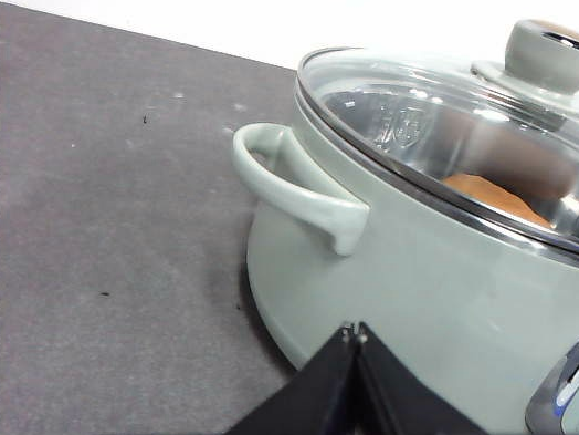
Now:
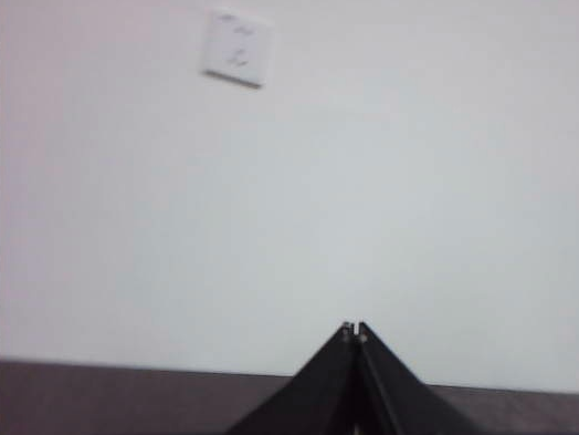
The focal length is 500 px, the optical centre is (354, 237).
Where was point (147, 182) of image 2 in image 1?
out of view
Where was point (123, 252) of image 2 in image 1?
out of view
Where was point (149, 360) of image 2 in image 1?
[184, 38]
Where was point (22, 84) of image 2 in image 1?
out of view
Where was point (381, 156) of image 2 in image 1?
out of view
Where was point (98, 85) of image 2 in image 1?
out of view
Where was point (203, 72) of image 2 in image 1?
out of view
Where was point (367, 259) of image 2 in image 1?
out of view
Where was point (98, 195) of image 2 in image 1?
out of view
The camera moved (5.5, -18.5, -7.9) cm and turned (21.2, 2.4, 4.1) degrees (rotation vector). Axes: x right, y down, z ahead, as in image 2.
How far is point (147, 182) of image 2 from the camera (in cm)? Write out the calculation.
Same point in image 1: out of view, so can't triangulate
Depth ≈ 74.2 cm
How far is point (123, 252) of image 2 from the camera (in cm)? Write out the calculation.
Same point in image 1: out of view, so can't triangulate
Depth ≈ 75.7 cm
